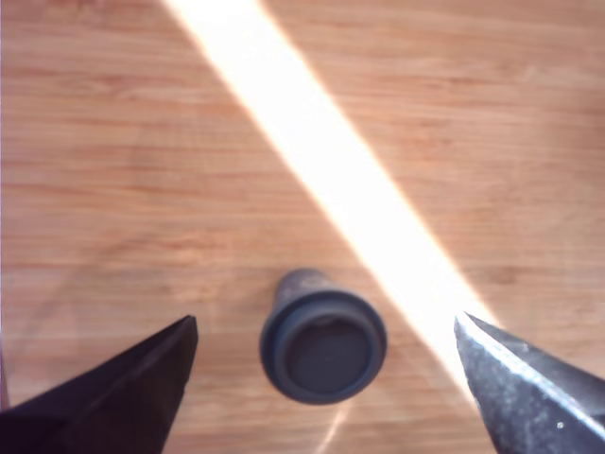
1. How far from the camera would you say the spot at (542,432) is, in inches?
4 in
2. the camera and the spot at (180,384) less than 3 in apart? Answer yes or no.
no
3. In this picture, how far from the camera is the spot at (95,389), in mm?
88 mm
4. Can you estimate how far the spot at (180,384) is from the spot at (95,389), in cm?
3 cm
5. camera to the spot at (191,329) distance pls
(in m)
0.13 m
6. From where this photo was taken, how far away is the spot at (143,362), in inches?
4 in
